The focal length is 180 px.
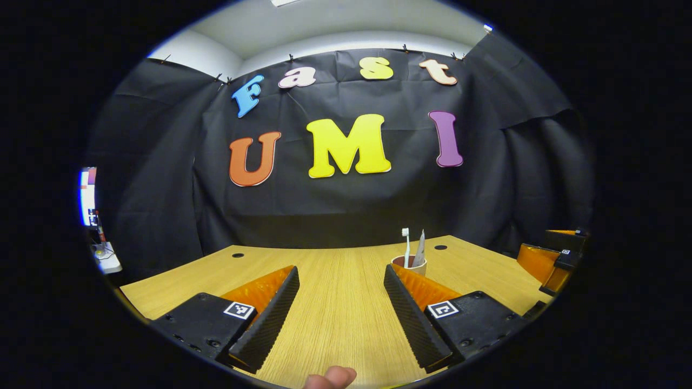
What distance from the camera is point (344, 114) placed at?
0.48 meters

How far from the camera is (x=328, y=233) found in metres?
0.51

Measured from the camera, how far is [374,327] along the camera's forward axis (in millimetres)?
176

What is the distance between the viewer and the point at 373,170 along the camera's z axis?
487 millimetres

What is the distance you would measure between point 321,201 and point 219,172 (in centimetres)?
43.2

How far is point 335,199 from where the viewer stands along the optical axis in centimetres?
49.6

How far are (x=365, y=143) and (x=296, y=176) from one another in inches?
9.27

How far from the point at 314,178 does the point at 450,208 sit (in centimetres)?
43.7

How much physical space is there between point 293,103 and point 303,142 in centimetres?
19.7

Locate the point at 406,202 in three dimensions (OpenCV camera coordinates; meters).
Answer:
(0.185, 0.012, 0.487)

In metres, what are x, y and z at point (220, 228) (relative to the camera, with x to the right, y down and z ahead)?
(-0.478, 0.130, 0.538)

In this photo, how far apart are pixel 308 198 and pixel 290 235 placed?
146 mm

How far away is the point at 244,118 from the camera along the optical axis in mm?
521

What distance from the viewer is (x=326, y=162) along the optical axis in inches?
19.51

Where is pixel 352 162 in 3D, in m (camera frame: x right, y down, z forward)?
(0.025, -0.121, 0.494)

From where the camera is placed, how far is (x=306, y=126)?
19.67 inches

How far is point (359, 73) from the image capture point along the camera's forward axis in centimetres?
46.2

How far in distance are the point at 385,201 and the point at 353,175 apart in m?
0.13
